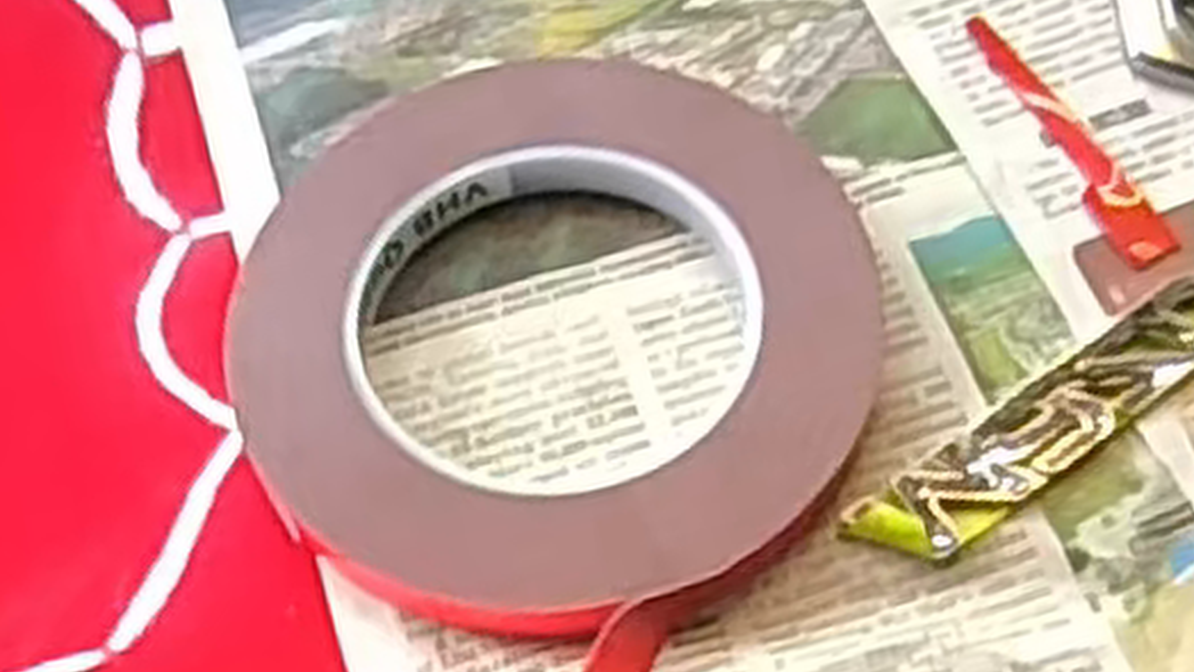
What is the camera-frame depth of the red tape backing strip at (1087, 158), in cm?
37.2
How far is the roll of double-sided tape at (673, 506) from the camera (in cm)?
33.9
